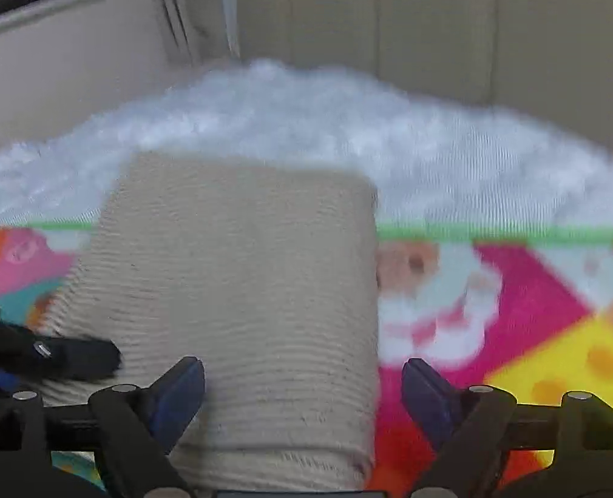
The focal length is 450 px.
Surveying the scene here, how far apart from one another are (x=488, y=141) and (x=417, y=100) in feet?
0.47

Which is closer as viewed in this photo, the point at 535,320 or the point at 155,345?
the point at 155,345

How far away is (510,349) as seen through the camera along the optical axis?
0.711 ft

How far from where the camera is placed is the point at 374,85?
594mm

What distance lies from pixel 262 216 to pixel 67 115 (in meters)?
1.40

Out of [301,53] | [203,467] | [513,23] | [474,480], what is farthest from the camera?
[301,53]

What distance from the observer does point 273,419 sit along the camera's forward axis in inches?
5.68

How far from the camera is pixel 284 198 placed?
0.792ft

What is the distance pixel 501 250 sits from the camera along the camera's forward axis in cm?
27.8

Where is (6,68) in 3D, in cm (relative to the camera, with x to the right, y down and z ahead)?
(-94.9, -58.1, 113.3)

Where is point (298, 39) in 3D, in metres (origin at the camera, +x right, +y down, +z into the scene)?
(-0.012, -0.342, 0.689)

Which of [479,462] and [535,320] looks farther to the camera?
[535,320]

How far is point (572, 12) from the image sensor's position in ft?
1.22

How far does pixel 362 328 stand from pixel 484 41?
0.44 m

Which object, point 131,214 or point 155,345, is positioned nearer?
point 155,345

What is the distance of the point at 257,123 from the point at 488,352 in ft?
1.27

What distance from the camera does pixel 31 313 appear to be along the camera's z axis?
0.27 m

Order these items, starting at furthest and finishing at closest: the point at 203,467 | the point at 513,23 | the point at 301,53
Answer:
the point at 301,53 → the point at 513,23 → the point at 203,467

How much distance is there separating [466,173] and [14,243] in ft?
1.33

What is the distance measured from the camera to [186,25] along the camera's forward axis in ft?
4.47

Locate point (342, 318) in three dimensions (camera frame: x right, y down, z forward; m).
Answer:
(0.014, 0.028, 0.181)

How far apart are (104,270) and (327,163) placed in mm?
259

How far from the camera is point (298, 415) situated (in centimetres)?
14.6
